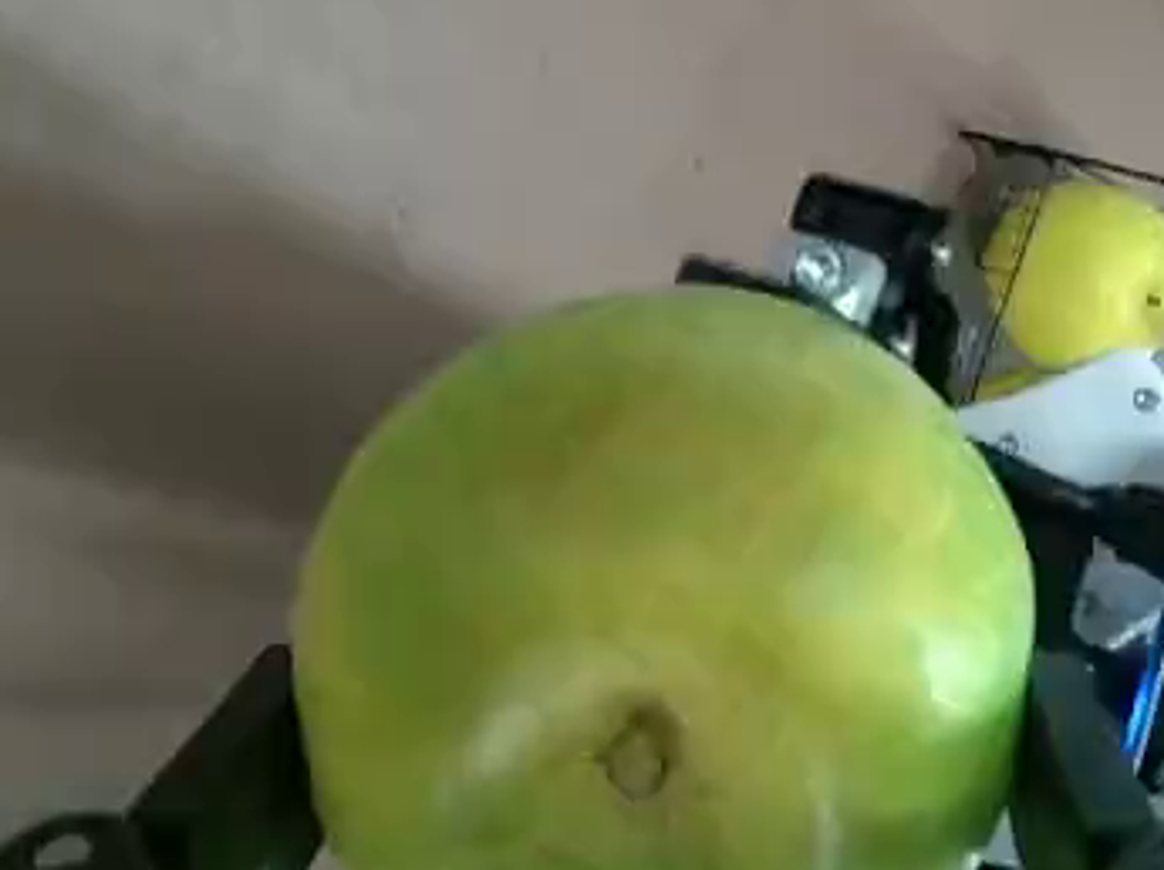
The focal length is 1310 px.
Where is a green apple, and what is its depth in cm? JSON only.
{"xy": [666, 662], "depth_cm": 11.4}
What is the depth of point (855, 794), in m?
0.116
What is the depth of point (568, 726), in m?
0.114
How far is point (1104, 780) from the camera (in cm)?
11.3
